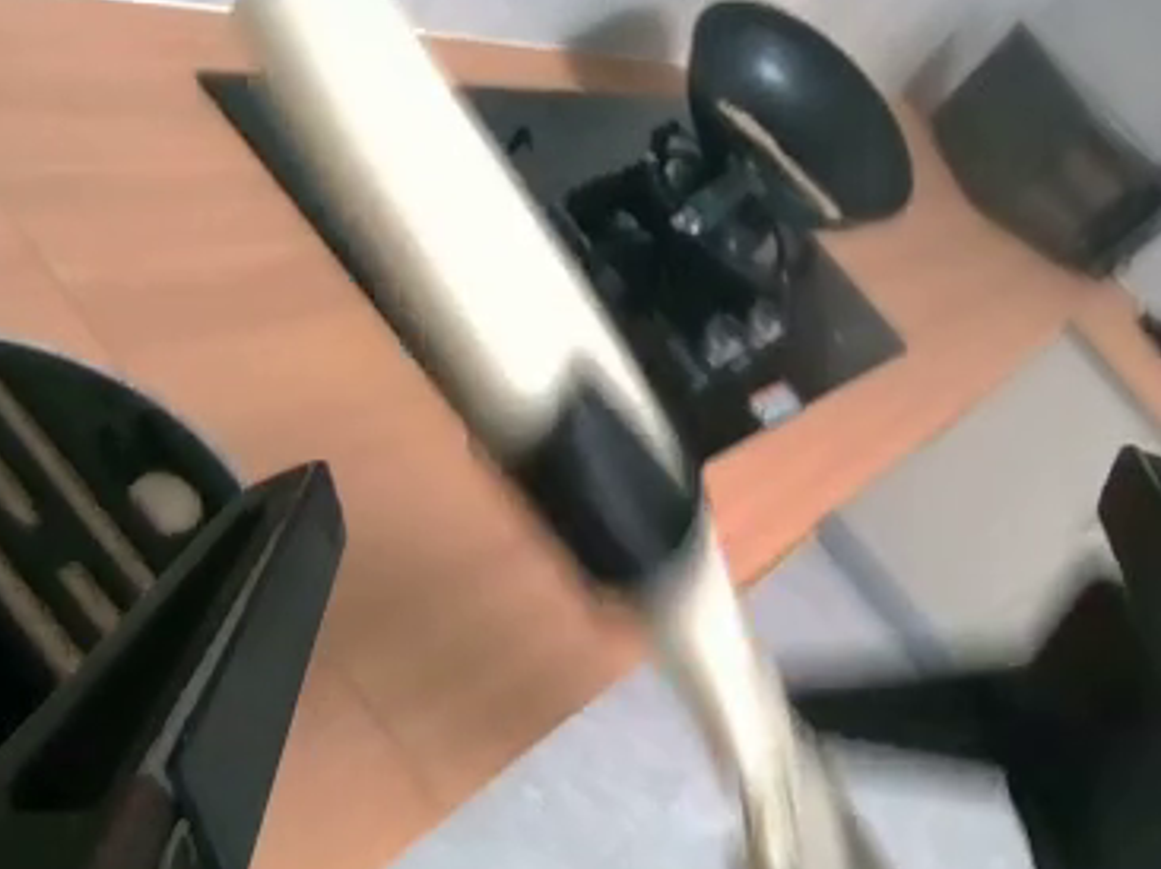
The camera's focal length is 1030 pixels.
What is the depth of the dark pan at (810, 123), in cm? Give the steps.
Actual size ~ 26.7 cm
Edge pixels: (691, 44), (911, 189)
Apparent size = sqrt((911 - 691)**2 + (189 - 44)**2) = 263 px
Depth = focal length * actual size / apparent size = 1030 * 26.7 / 263 = 104.6 cm
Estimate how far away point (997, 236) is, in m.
1.581
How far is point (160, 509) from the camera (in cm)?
28.3
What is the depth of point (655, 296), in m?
0.873
